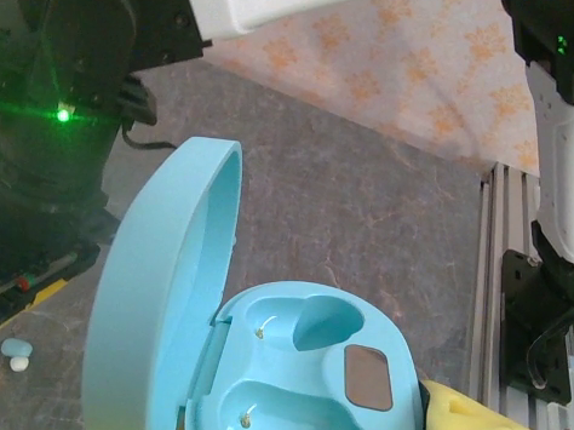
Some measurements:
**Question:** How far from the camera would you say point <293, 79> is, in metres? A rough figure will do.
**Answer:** 0.80m

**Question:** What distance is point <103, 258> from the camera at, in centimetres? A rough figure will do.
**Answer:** 45cm

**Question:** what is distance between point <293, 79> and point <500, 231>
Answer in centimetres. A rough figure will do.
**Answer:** 41cm

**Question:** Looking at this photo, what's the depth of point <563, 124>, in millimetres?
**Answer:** 296mm

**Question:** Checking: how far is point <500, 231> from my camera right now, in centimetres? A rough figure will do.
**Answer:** 63cm

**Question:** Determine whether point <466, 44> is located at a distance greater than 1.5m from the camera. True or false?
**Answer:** false

